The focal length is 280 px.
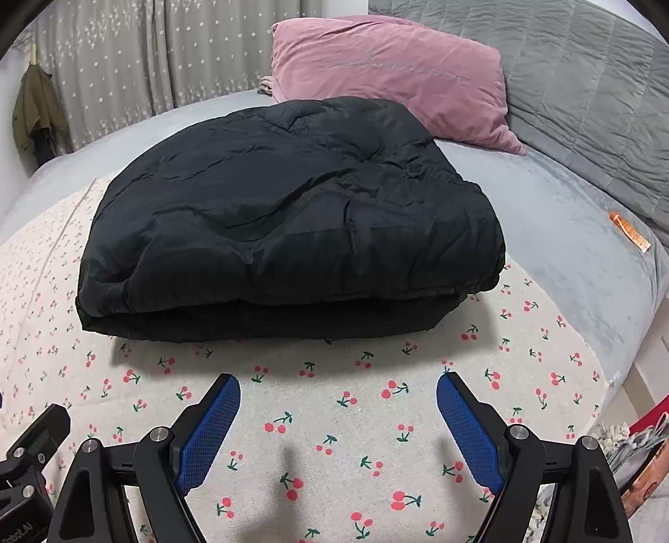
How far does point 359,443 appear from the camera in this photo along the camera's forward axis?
13.8 cm

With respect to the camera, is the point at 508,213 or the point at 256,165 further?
the point at 508,213

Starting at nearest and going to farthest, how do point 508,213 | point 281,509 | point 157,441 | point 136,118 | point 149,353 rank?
point 157,441, point 281,509, point 149,353, point 508,213, point 136,118

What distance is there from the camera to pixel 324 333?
0.172 m

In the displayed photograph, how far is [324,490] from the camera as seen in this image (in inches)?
4.62

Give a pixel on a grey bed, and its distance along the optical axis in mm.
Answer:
(564,236), 305 mm

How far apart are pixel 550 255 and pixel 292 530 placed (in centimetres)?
37.4

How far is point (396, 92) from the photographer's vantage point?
1.520ft

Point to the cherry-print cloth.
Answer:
(338, 434)

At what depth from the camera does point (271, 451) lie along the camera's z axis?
0.436ft

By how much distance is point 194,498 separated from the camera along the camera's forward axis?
0.105m

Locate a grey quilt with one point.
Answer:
(600, 101)

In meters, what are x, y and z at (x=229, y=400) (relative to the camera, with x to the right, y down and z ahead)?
(-0.042, 0.051, 0.097)

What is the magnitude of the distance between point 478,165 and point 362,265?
1.469 feet

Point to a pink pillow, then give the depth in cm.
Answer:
(392, 87), 45.8 cm

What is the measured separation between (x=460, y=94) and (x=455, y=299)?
57.6 cm

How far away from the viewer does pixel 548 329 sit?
7.62 inches

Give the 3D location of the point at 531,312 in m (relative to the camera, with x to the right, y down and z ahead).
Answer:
(0.181, 0.034, 0.207)

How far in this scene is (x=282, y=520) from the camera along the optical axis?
102 millimetres

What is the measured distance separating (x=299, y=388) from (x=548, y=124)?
1.008 meters
